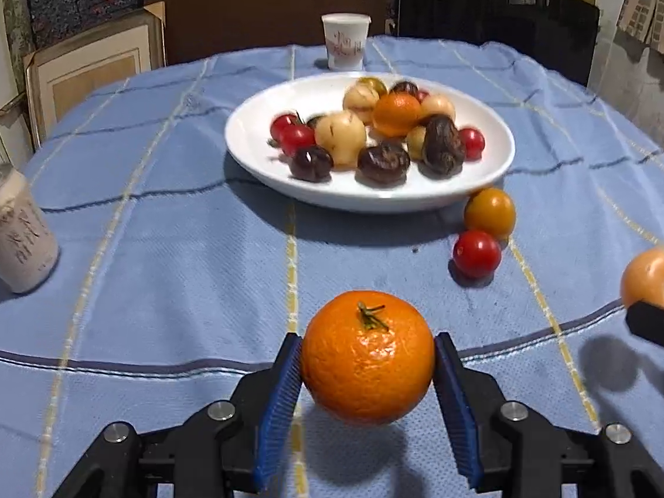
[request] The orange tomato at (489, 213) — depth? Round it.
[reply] 23 cm
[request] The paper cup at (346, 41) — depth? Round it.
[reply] 46 cm
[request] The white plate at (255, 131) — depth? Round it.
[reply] 31 cm
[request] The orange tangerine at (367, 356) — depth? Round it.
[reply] 10 cm
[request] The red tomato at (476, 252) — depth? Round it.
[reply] 21 cm
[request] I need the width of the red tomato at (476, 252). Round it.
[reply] 3 cm
